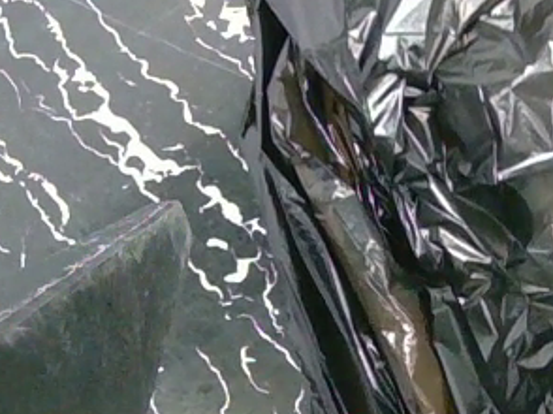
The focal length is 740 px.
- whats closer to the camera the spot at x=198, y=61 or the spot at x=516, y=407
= spot at x=516, y=407
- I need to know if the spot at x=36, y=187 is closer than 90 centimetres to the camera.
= yes
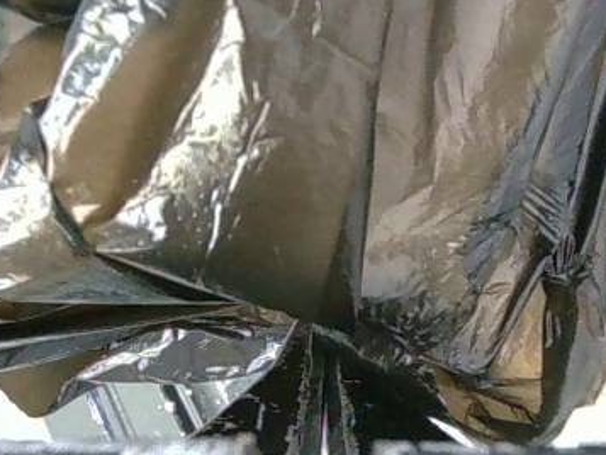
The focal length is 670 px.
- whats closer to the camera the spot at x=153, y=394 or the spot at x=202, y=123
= spot at x=202, y=123
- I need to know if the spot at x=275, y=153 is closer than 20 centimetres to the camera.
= yes
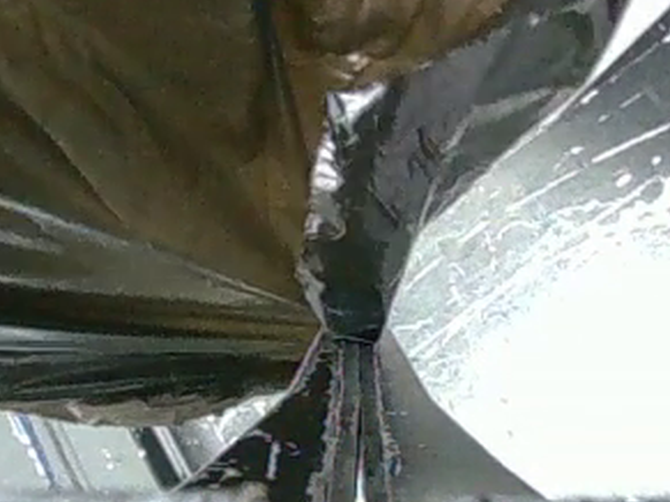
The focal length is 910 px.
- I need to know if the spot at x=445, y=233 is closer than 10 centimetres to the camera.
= no
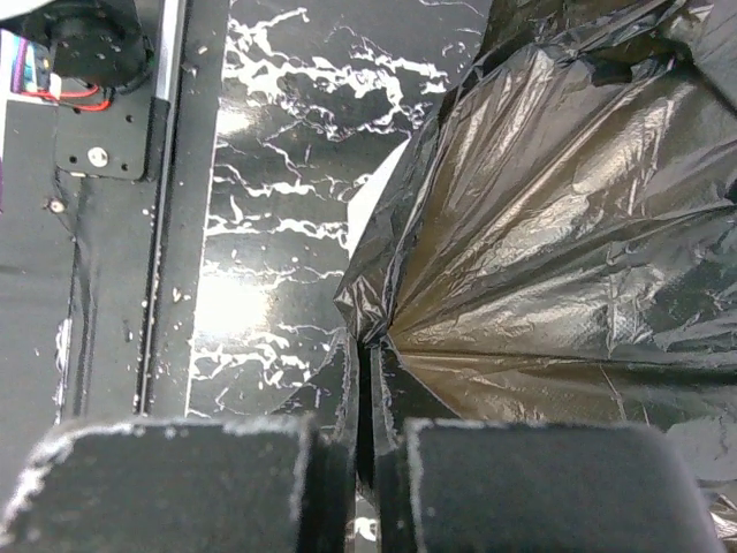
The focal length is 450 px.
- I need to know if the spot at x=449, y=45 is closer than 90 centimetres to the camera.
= yes
